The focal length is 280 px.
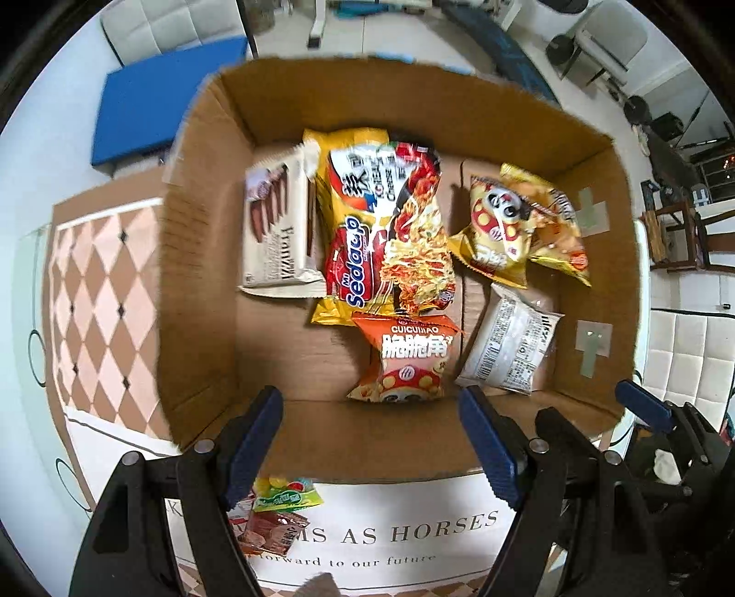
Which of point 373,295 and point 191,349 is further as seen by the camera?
point 373,295

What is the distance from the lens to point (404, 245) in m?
0.20

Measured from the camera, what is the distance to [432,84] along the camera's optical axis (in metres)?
0.14

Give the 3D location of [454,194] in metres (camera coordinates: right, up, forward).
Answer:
(0.080, 0.111, 0.240)

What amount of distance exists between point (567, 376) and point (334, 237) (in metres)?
0.25

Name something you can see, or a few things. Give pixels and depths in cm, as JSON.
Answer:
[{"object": "lettered tablecloth", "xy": [414, 528], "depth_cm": 25.5}, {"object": "open brown cardboard box", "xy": [597, 257], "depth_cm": 18.6}]

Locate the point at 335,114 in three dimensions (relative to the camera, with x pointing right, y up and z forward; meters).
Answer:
(-0.027, 0.159, 0.186)

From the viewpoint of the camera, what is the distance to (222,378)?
0.20 meters

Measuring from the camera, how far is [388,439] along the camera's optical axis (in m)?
0.17

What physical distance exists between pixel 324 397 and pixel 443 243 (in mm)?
160

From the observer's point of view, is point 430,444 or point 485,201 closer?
point 430,444

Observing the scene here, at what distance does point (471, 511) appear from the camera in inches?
10.30

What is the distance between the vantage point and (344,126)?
203 mm

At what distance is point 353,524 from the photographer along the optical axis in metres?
0.25

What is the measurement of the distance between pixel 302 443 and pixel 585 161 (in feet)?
1.10

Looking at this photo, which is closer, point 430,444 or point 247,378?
point 430,444

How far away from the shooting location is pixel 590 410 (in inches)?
7.00

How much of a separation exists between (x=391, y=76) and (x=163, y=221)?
170 millimetres
